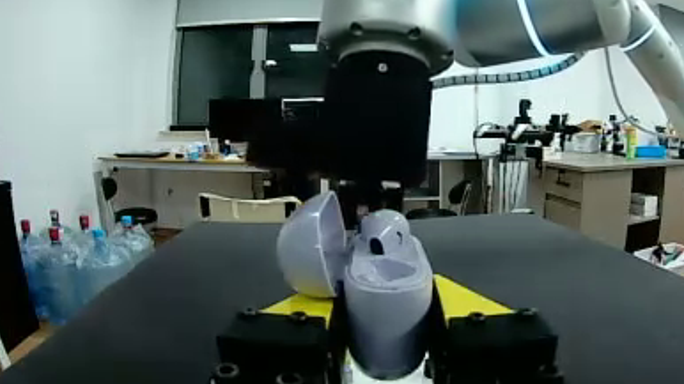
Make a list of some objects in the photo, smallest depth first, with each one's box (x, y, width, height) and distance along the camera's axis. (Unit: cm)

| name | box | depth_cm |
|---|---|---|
| clear plastic water bottle | [78, 228, 53, 76] | 118.3 |
| beige chair | [198, 193, 103, 30] | 137.3 |
| clear plastic water bottle | [120, 216, 32, 49] | 142.8 |
| wooden desk | [97, 156, 172, 17] | 200.3 |
| black computer monitor | [209, 99, 73, 43] | 256.3 |

